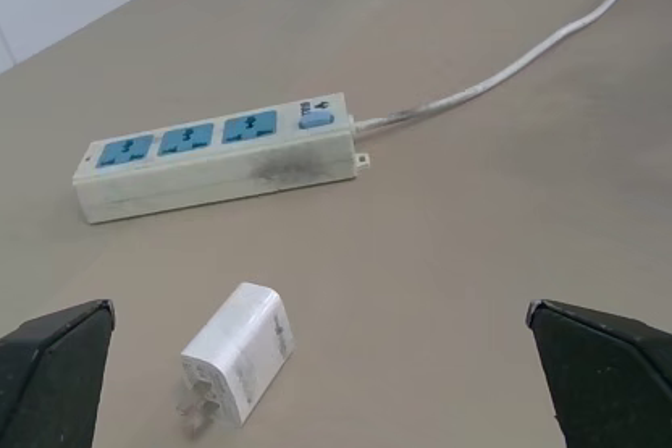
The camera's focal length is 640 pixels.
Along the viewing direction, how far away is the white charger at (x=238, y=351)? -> ~0.238 m.
